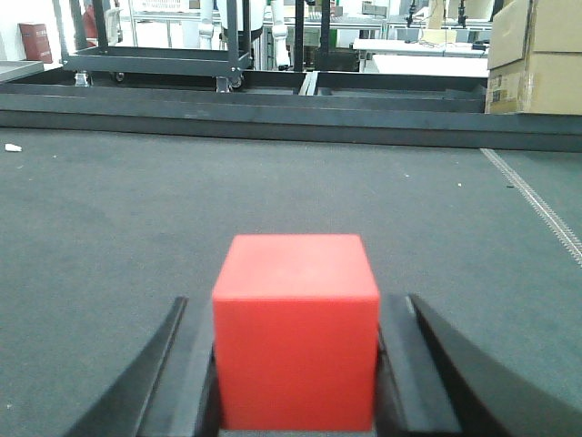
The Euclidean distance from the magnetic block at 296,342 to the dark mat at 136,209 measures 26 in.
Seen from the camera, of the dark mat at 136,209 and the magnetic block at 296,342 the further one is the dark mat.
Measured from the camera, the closer of pixel 454,399 and pixel 533,355 is pixel 454,399.
The range from the camera to pixel 386,240 is 25 in.
The camera sees pixel 494,238 at a depth of 25 in.
In this image, the depth of pixel 492,93 is roughly 43 in.
The depth of pixel 55,231 is 25 in.
Looking through the camera, pixel 445,365 is about 3 in away.
